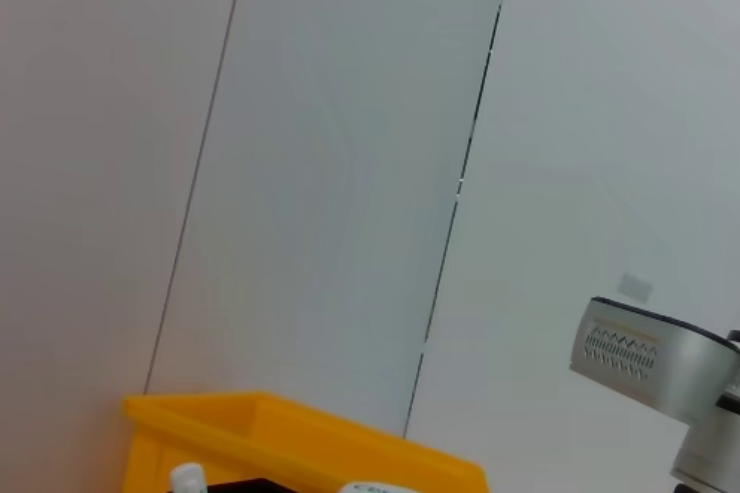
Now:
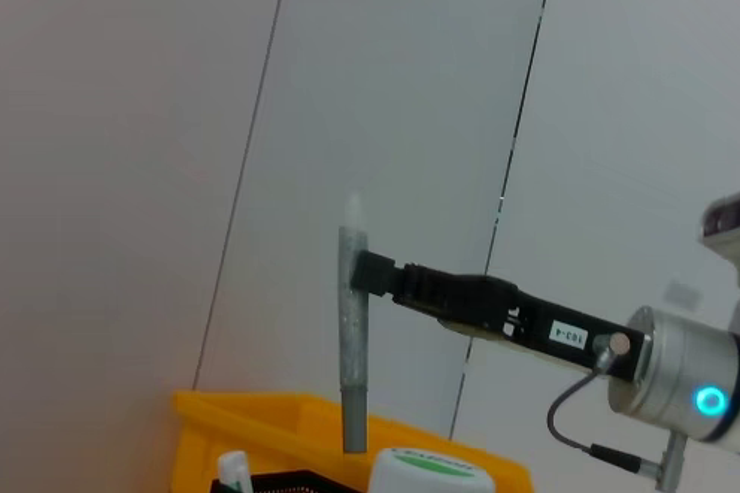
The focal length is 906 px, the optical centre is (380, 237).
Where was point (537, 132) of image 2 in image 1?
[494, 123]
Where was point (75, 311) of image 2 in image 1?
[21, 316]
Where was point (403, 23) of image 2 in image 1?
[360, 14]
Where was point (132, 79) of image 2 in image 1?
[80, 75]
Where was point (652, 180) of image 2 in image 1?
[607, 173]
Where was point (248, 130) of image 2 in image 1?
[202, 126]
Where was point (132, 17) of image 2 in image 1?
[80, 10]
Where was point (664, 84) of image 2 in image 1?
[619, 78]
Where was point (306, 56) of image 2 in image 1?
[261, 49]
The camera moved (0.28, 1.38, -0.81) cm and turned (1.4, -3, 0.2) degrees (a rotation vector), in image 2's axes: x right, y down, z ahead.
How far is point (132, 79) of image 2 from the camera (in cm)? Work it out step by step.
Match in image 1: (80, 75)
Lens distortion: small
Without the rotation = (80, 75) rotated by (-1.4, 3, -0.2) degrees = (132, 101)
Disparity in y = 101 - 79 = 22 px
Pixels from centre = 101 - 237 = -136 px
Depth = (focal length × move down - pixels from centre × move ahead) / disparity = (906 × 1.38 - (-136) × (-0.81)) / 22 = (1250.28 - 110.16) / 22 = 1140.12 / 22 = 51.8 cm
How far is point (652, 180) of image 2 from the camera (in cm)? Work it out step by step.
Match in image 1: (607, 173)
Lens distortion: small
Without the rotation = (607, 173) rotated by (-1.4, 3, -0.2) degrees = (658, 194)
Disparity in y = 194 - 180 = 14 px
Pixels from centre = 194 - 237 = -43 px
Depth = (focal length × move down - pixels from centre × move ahead) / disparity = (906 × 1.38 - (-43) × (-0.81)) / 14 = (1250.28 - 34.83) / 14 = 1215.45 / 14 = 86.8 cm
